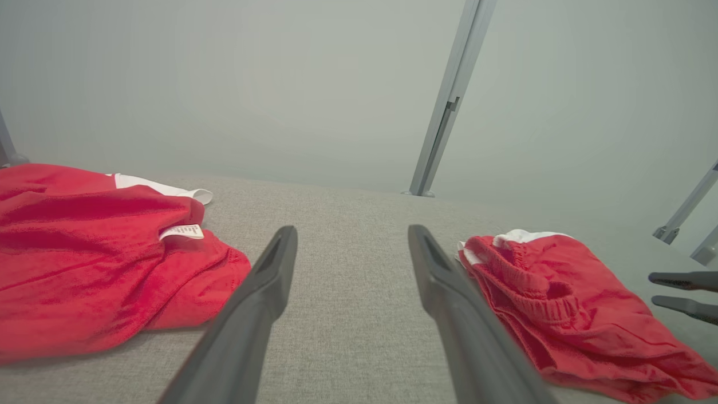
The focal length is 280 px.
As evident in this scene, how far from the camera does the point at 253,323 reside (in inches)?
2.69

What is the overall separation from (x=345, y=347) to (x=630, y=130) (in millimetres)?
1024

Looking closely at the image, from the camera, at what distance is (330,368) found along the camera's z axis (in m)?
0.191

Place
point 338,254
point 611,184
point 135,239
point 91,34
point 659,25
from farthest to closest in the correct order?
point 611,184 > point 659,25 > point 91,34 > point 338,254 > point 135,239

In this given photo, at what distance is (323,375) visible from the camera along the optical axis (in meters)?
0.187

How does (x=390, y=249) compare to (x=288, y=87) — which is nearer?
(x=390, y=249)

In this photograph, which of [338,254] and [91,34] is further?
[91,34]

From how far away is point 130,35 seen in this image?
526 mm

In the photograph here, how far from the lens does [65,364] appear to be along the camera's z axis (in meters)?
0.163

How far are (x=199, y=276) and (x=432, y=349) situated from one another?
183 millimetres

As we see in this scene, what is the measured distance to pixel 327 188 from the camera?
443 mm

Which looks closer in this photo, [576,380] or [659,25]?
[576,380]

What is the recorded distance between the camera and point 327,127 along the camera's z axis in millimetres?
678

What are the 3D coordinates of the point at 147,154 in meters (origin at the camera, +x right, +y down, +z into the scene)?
(-0.493, -0.110, 0.649)

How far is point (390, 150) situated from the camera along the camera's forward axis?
73.0 cm

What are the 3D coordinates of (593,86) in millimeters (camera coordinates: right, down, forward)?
(606, -298, 714)

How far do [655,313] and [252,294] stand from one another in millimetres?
427

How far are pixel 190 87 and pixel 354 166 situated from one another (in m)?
0.406

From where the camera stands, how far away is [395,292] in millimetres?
258

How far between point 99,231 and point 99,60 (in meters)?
0.581

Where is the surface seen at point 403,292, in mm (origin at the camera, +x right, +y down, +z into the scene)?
(40, 82, 260)

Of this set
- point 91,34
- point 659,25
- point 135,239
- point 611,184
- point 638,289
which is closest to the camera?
point 135,239

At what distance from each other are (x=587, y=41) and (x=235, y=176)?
915mm
